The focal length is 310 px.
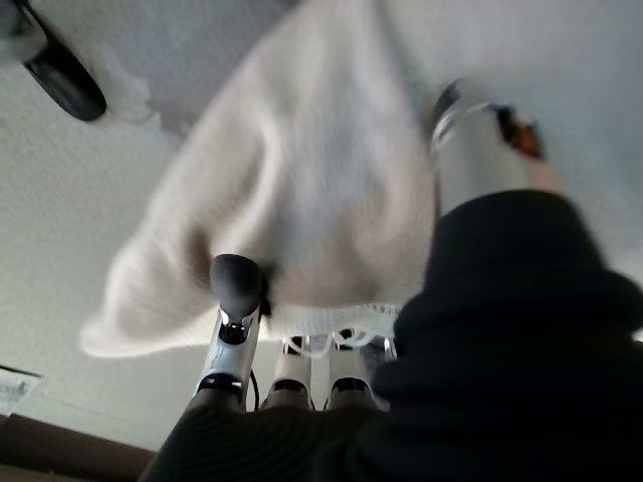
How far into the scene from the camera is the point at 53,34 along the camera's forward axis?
18.28 inches

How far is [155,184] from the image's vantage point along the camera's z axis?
24.14 inches

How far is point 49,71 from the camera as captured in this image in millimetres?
456

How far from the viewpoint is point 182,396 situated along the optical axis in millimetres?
888

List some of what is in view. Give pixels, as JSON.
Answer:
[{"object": "cushion", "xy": [301, 171]}]
